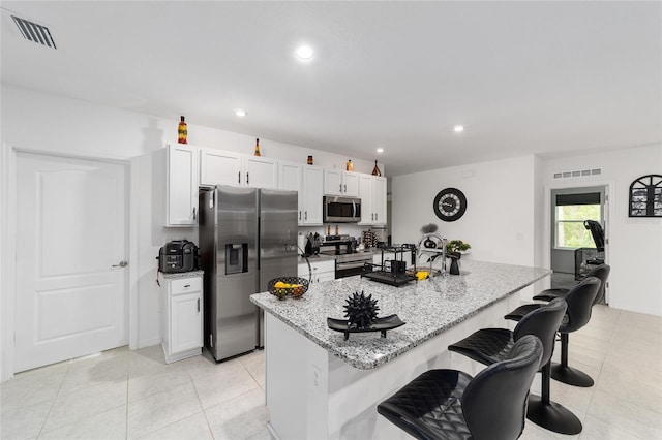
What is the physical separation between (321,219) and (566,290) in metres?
3.03

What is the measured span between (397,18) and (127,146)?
298cm

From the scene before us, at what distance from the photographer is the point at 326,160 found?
4684mm

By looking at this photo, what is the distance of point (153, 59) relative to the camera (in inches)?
79.0

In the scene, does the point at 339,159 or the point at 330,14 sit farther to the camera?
the point at 339,159

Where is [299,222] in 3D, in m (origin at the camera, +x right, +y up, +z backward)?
(-0.46, -0.04, -3.96)

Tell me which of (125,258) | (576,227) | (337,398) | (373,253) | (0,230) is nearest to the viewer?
(337,398)

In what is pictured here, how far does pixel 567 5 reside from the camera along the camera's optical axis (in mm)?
1475

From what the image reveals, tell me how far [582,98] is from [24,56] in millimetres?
4700

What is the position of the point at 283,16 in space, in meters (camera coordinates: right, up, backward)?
(-0.27, 1.18, -1.57)

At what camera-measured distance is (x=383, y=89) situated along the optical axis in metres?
2.45

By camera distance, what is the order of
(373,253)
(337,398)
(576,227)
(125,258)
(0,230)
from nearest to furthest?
(337,398)
(0,230)
(125,258)
(373,253)
(576,227)

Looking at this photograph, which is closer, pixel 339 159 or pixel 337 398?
pixel 337 398

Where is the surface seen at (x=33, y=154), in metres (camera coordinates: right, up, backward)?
(-2.84, 0.63, -2.60)

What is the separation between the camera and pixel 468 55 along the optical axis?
6.34 feet

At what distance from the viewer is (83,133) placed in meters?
2.75

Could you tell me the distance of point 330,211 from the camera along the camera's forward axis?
4352 mm

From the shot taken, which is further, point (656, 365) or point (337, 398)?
point (656, 365)

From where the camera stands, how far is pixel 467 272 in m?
2.59

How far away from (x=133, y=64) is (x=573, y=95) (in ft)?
12.4

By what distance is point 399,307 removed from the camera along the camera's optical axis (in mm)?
1571

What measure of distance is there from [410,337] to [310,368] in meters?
0.49

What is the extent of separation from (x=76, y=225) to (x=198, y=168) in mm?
1322
